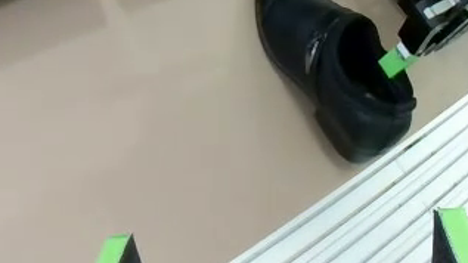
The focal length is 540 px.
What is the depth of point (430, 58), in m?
0.684
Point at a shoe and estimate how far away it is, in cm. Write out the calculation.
Pixel: (325, 45)
Endpoints: (290, 80), (370, 21)
Size in pixels = sqrt((370 - 290)^2 + (80 - 21)^2) = 99 px
Actual size ≈ 10.3 cm
Depth = focal length * actual size / size in pixels = 540 * 10.3 / 99 = 56.2 cm
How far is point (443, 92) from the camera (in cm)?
67.0
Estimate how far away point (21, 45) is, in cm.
50.5
